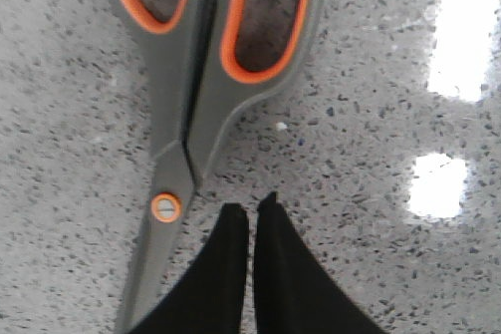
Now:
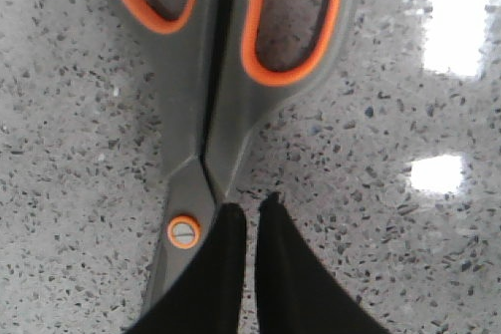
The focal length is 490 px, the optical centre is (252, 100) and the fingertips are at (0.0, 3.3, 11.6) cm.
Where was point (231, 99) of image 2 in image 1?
[211, 93]
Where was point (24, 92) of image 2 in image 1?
[34, 78]
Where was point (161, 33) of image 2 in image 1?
[155, 33]
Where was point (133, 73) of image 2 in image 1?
[130, 67]
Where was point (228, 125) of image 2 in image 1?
[207, 116]
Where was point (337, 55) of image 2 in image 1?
[302, 60]
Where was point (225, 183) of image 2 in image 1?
[203, 167]
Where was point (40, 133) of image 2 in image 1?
[46, 115]
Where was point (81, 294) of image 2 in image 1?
[74, 262]
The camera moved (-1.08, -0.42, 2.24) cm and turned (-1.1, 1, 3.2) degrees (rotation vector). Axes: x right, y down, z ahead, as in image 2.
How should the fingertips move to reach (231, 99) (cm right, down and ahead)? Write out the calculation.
Match in image 1: (211, 93)
Lens distortion: small
Corrected for the turn = (211, 93) rotated by (1.1, -1, -3.2) degrees = (202, 86)
Parallax in x = 202 − 231 = -29 px
Pixels from centre = 202 − 252 = -50 px
Depth = (focal length × move right − pixels from centre × move ahead) / parallax = (490 × (-1.08) − (-50) × 2.24) / (-29) = (-529.2 − (-112)) / (-29) = -417.2 / (-29) = 14.4 cm
Right of the camera = (x − centre x) × depth / focal length = (231 − 252) × 14.4 / 490 = -0.6 cm
Down from the camera = (y − centre y) × depth / focal length = (99 − 100) × 14.4 / 490 = 0.0 cm
From the fingertips = (right, down, depth) − fingertips = (-0.6, 0.0, 14.4) − (0.0, 3.3, 11.6) = (-0.6, -3.3, 2.8) cm
Between the fingers? no
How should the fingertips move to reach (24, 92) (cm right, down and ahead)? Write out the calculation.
Match in image 1: (34, 78)
Lens distortion: small, but there's too little parallax to triangulate reliably
Depth ≈ 16.2 cm
Right of the camera = (x − centre x) × depth / focal length = (24 − 252) × 16.2 / 490 = -7.5 cm
Down from the camera = (y − centre y) × depth / focal length = (92 − 100) × 16.2 / 490 = -0.3 cm
From the fingertips = (right, down, depth) − fingertips = (-7.5, -0.3, 16.2) − (0.0, 3.3, 11.6) = (-7.5, -3.6, 4.6) cm
Between the fingers? no
